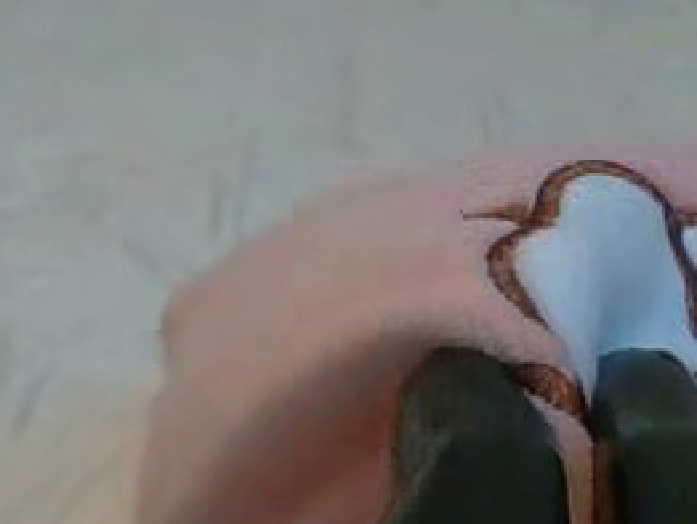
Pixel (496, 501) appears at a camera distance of 6.9 cm.
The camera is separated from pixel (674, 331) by 11.3 cm.
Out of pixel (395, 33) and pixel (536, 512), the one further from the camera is pixel (395, 33).
